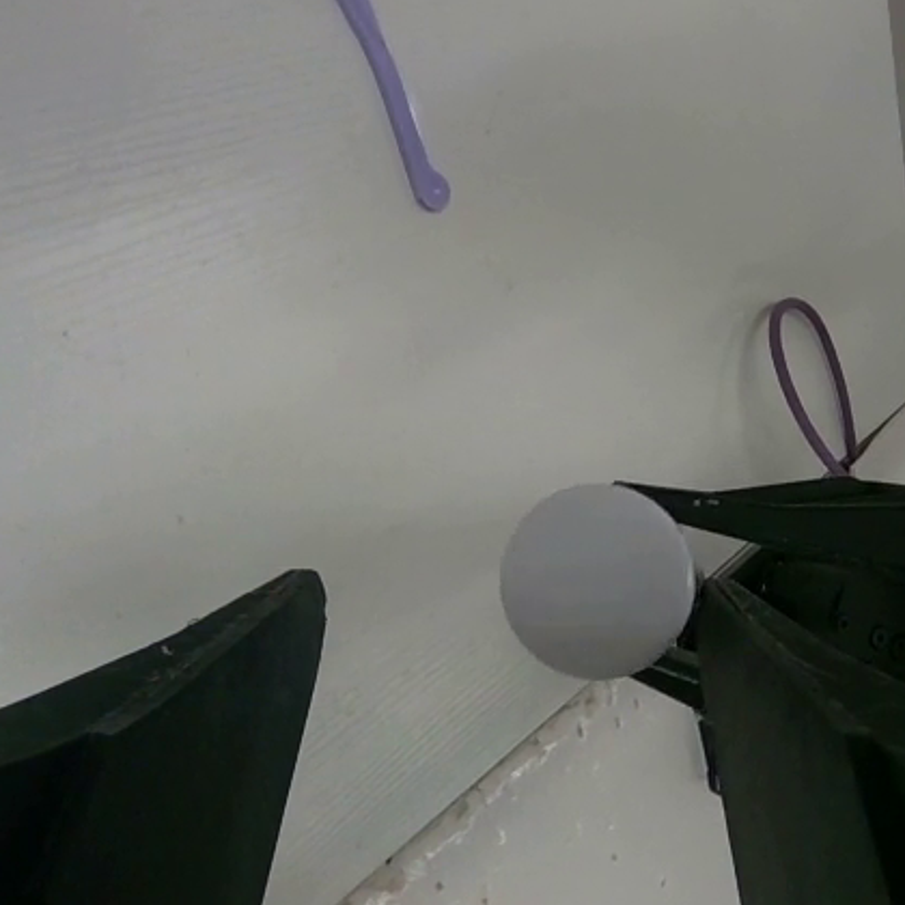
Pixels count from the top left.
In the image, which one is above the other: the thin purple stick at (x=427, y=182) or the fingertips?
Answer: The thin purple stick at (x=427, y=182)
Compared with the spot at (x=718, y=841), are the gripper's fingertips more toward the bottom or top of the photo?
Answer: Top
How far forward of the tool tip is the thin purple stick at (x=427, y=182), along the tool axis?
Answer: Approx. 24.6 centimetres
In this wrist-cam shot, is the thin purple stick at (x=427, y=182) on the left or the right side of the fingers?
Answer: Left
